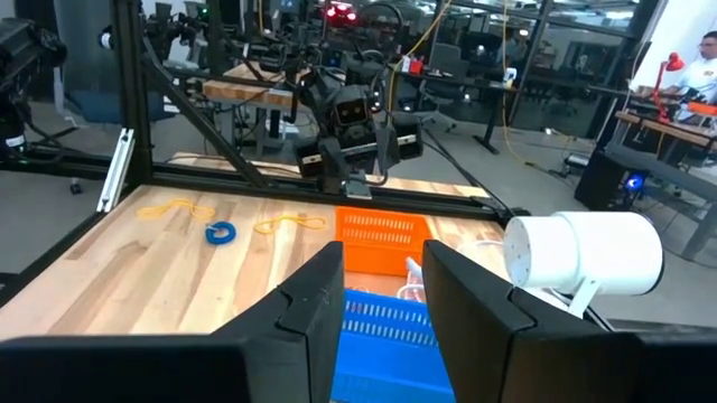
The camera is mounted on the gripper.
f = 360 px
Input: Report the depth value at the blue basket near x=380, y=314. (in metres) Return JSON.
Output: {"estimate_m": 0.43}
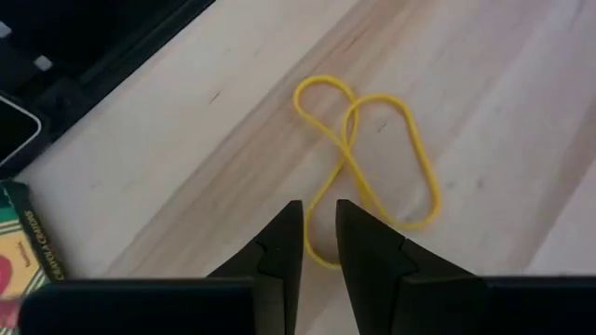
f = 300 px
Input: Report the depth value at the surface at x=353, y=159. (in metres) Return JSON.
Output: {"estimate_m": 0.13}
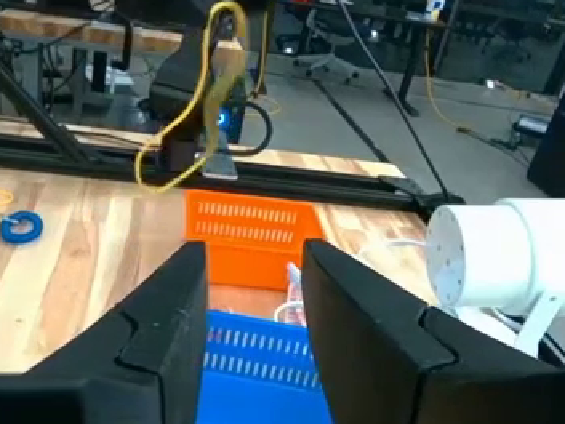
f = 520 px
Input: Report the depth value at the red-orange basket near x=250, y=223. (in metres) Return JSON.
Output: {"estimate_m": 0.63}
